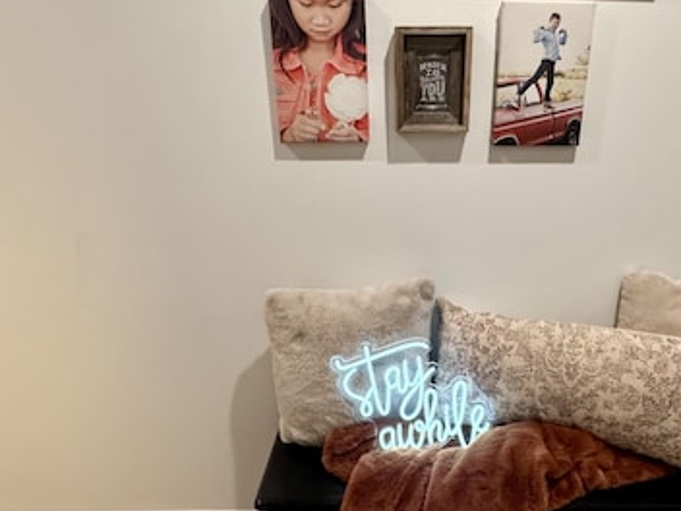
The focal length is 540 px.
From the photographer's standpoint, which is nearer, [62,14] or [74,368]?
[62,14]

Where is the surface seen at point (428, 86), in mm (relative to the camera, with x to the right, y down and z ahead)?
(222, -412, 1303)

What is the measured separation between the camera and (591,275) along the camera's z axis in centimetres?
142

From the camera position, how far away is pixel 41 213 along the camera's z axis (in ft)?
4.93

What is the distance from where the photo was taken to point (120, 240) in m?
1.51

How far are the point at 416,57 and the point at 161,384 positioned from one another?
45.1 inches

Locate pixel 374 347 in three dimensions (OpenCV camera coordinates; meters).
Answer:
(0.09, 0.23, 1.33)

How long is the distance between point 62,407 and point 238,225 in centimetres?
77

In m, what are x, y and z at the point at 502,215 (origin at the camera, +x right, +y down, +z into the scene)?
(0.44, -0.11, 1.39)

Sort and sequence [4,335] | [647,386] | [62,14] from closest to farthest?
[647,386] < [62,14] < [4,335]

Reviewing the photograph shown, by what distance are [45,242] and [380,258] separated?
0.88m

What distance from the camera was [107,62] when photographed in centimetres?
138

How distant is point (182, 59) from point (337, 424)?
38.2 inches

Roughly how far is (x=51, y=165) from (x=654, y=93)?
1530 millimetres

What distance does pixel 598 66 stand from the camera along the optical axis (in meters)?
1.27

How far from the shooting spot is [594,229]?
4.53 ft

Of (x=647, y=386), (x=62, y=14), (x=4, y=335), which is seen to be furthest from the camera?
(x=4, y=335)

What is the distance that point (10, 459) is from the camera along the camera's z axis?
1732 mm

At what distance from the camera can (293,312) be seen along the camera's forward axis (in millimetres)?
1347

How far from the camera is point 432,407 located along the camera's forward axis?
4.32ft

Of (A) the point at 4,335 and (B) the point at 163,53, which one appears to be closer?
(B) the point at 163,53

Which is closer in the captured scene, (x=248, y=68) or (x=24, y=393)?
(x=248, y=68)

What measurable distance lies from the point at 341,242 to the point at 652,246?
0.85 metres
